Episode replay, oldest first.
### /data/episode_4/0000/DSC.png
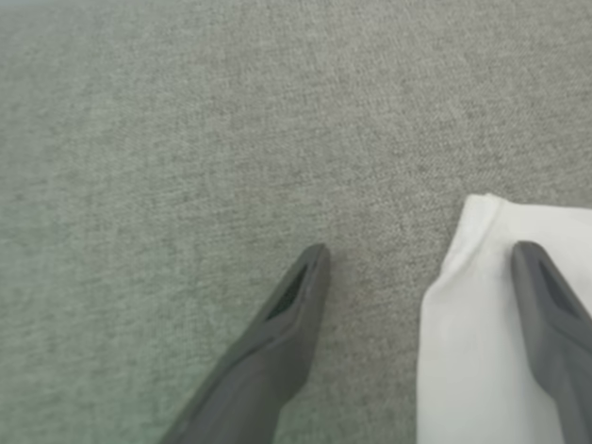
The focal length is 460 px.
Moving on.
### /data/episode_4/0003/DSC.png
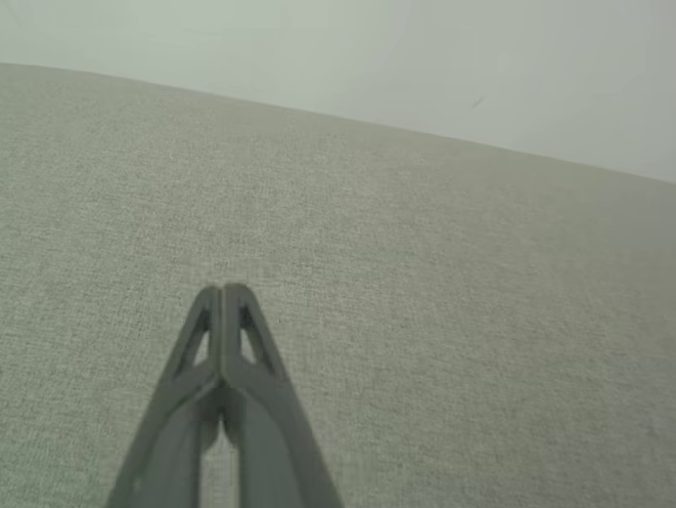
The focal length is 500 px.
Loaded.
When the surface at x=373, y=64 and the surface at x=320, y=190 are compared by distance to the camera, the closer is the surface at x=320, y=190.
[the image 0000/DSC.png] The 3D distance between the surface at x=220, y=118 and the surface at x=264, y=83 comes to 0.017 metres.
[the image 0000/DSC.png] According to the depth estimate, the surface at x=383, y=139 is 0.130 metres from the camera.
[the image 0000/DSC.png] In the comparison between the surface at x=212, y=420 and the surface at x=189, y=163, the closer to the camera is the surface at x=212, y=420.
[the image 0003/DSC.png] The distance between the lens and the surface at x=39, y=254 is 0.209 metres.
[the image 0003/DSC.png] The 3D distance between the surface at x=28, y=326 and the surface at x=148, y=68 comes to 0.488 metres.
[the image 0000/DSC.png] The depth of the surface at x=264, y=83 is 0.146 metres.
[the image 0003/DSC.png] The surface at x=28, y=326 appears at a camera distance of 0.179 metres.
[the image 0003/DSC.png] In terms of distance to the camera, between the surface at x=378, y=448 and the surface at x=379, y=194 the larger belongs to the surface at x=379, y=194.
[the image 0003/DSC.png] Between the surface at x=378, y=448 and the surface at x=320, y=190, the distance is 0.170 metres.
